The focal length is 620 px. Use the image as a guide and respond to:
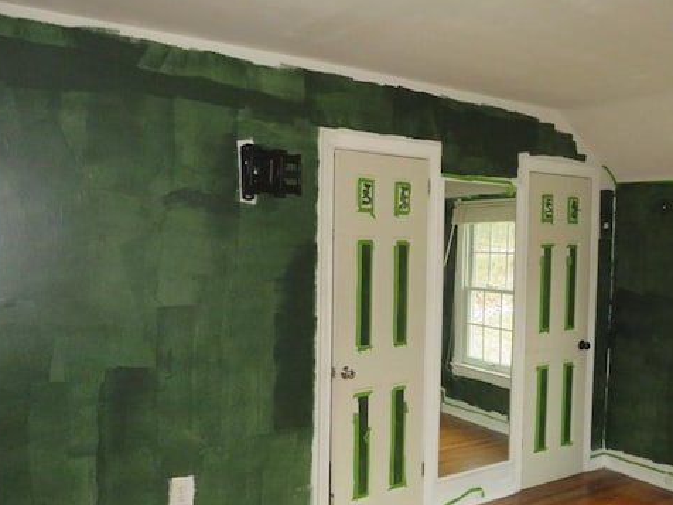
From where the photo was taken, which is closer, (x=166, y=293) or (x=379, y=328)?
(x=166, y=293)

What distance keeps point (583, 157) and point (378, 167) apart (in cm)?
175

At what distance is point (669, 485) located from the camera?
4007 mm

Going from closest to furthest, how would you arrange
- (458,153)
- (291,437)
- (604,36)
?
(604,36)
(291,437)
(458,153)

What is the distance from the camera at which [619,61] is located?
2924 millimetres

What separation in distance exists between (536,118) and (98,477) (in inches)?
127

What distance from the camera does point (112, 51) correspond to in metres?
2.69

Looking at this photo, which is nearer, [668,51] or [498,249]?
[668,51]

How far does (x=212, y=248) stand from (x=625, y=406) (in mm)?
3207

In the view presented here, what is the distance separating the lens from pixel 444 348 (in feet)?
12.7

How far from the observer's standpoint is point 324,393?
3.18 m

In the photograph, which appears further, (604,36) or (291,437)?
(291,437)

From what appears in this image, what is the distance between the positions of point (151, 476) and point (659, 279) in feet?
11.2

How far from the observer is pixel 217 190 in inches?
115

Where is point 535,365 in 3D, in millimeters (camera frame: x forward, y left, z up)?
(4048, -1317, -750)

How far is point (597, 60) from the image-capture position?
9.61 feet

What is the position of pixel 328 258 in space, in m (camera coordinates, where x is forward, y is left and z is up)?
(3.17, 0.04, -0.03)

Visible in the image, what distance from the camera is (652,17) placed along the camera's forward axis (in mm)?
2338

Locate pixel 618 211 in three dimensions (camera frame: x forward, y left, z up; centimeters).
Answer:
(444, -204, 30)

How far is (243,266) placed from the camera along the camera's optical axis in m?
2.97

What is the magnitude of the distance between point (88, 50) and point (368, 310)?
1775 mm

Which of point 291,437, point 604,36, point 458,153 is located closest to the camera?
point 604,36

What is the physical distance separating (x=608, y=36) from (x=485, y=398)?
2.34m
